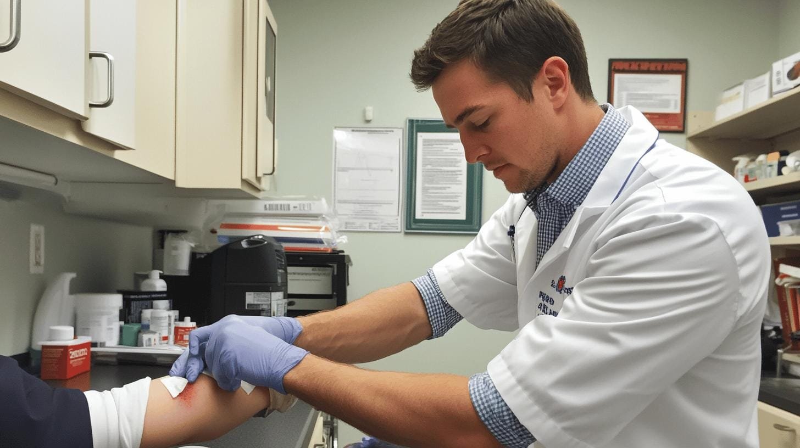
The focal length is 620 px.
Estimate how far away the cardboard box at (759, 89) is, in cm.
242.4
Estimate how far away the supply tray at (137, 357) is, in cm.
156.1
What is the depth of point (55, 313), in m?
1.540
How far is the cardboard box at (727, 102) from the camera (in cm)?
261.5
